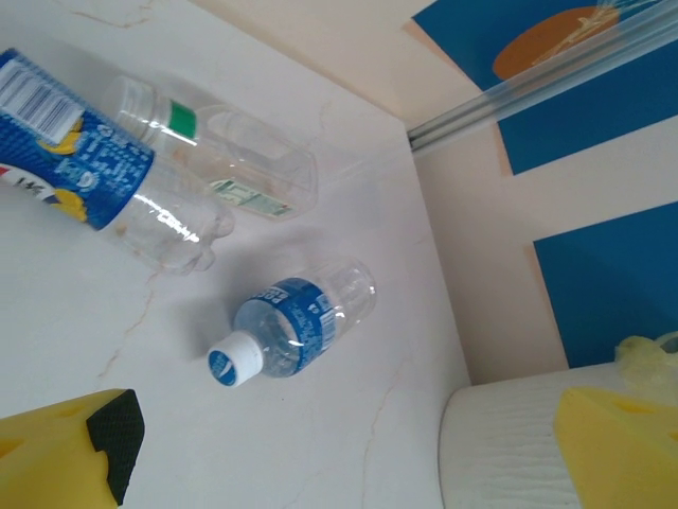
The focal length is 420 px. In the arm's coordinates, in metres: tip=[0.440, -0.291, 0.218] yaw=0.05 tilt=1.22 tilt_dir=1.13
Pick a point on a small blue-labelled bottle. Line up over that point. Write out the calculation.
Small blue-labelled bottle: at (297, 317)
Going straight down, the gripper lands at: (24, 455)
Offset right in the picture ≈ 0.112 m
Offset up in the picture ≈ 0.088 m
Picture right, in the arm's axes = (cos(yaw), sin(yaw)) = (cos(0.05), sin(0.05)) = (0.999, 0.050)
Picture up, in the arm's axes = (-sin(yaw), cos(yaw)) = (-0.050, 0.999)
Move = offset right · picture right + offset up · picture up = 0.112 · (0.999, 0.050) + 0.088 · (-0.050, 0.999) = (0.107, 0.094) m
Goal = tip + move = (0.440, -0.291) + (0.107, 0.094) = (0.547, -0.197) m
Distance to move = √(0.107² + 0.094²) = 0.142 m
Lined up to begin with (within 0.02 m)? 0.142 ≥ 0.02, so no
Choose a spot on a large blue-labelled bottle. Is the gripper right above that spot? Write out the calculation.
Large blue-labelled bottle: at (101, 175)
Going straight down, the gripper lands at: (24, 455)
Offset right in the picture ≈ -0.027 m, ignoring height (the point only appears right of the landing spot because of the viewpoint)
Offset up in the picture ≈ 0.122 m
Picture right, in the arm's axes = (cos(yaw), sin(yaw)) = (cos(0.05), sin(0.05)) = (0.999, 0.050)
Picture up, in the arm's axes = (-sin(yaw), cos(yaw)) = (-0.050, 0.999)
Move = offset right · picture right + offset up · picture up = -0.027 · (0.999, 0.050) + 0.122 · (-0.050, 0.999) = (-0.033, 0.121) m
Goal = tip + move = (0.440, -0.291) + (-0.033, 0.121) = (0.407, -0.170) m
Distance to move = √((-0.033)² + 0.121²) = 0.125 m
Lined up (within 0.02 m)? 0.125 ≥ 0.02, so no
